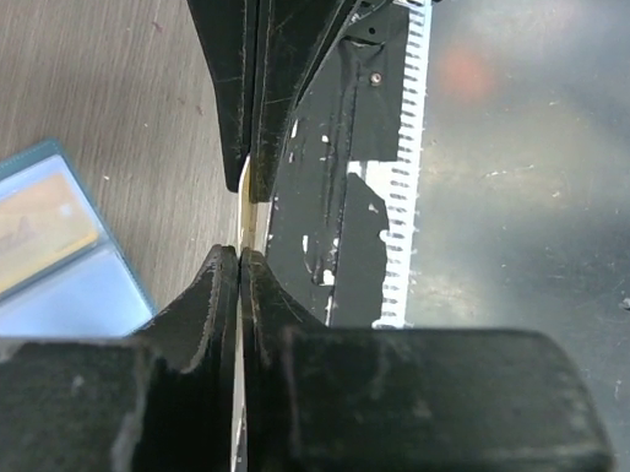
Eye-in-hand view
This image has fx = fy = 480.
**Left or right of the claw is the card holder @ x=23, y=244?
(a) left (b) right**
a

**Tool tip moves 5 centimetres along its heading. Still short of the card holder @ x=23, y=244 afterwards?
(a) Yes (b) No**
a

